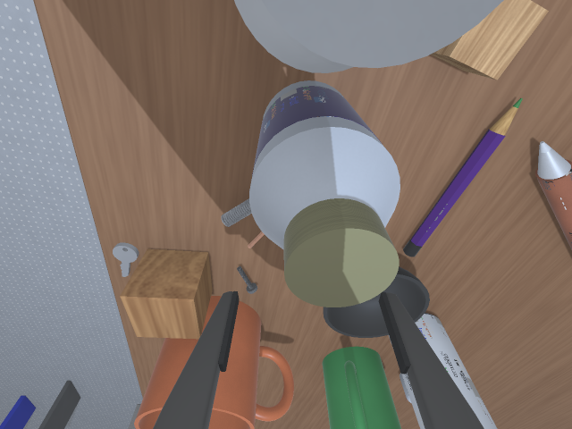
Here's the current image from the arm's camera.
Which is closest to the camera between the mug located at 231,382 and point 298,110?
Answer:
Point 298,110 is nearer.
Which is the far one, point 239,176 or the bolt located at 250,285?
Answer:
Probably the bolt located at 250,285.
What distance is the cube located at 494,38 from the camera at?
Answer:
Looks like 115 millimeters.
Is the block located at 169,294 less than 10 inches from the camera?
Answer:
Yes.
